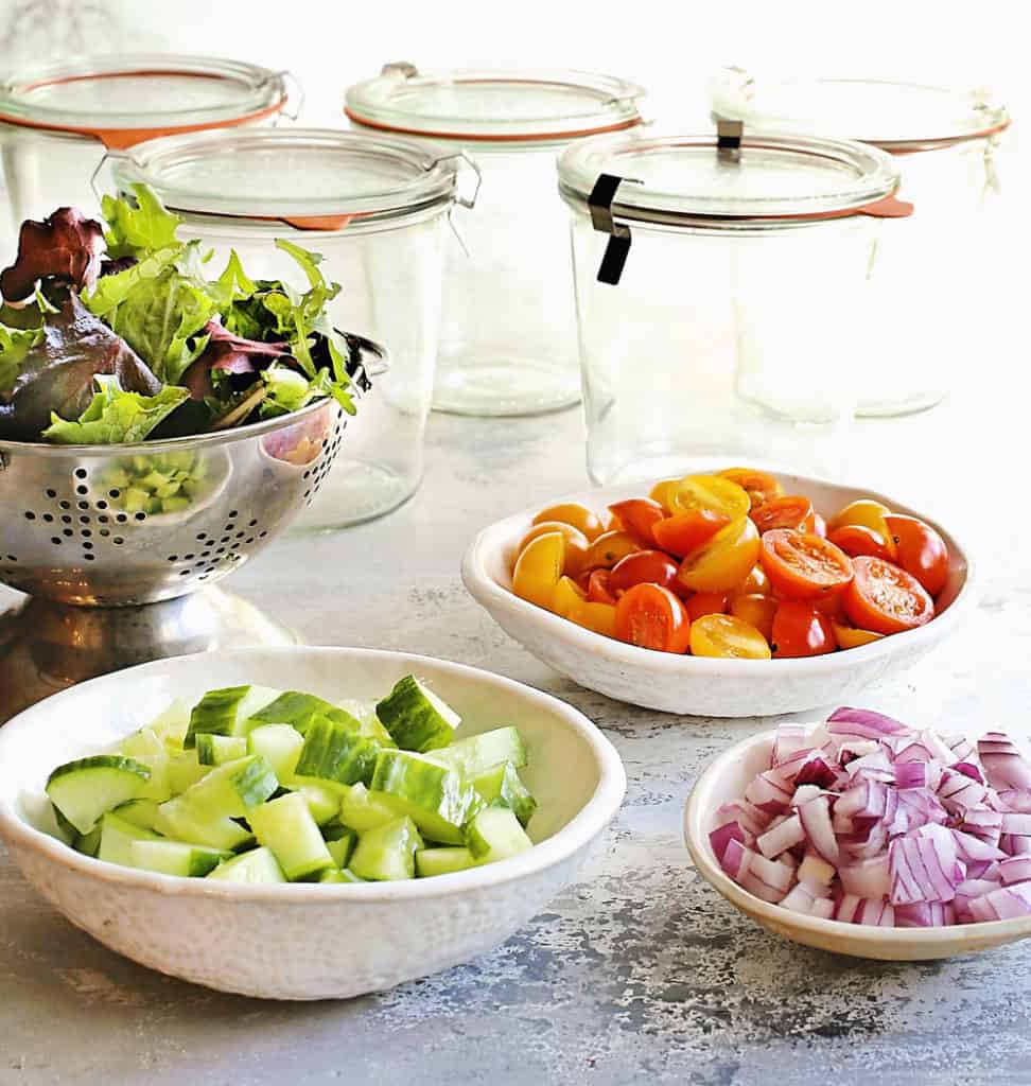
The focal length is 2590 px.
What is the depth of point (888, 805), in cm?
61.8
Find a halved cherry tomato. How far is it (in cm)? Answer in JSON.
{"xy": [886, 597], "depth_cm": 72.9}
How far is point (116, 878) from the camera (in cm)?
58.1
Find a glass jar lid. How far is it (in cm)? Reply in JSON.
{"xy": [290, 174], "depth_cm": 85.9}
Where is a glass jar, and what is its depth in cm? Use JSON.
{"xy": [355, 249], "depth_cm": 84.1}
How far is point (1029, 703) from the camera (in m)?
0.743
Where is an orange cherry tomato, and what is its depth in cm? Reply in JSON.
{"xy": [804, 564], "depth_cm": 72.8}
